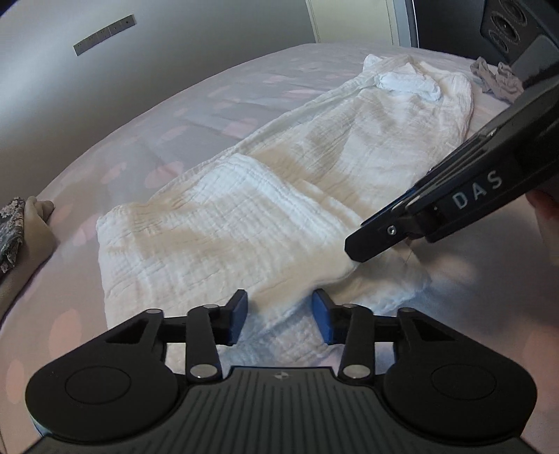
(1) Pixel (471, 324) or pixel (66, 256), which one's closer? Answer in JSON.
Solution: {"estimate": "pixel (471, 324)"}
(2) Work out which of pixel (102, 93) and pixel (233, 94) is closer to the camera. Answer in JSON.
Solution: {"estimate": "pixel (233, 94)"}
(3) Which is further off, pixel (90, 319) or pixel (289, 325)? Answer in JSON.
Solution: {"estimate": "pixel (90, 319)"}
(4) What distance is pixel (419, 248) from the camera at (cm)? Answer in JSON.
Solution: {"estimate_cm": 21.5}
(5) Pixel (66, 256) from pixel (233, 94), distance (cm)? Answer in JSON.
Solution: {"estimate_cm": 59.6}
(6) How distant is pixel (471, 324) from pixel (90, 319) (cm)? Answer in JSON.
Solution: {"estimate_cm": 37.0}
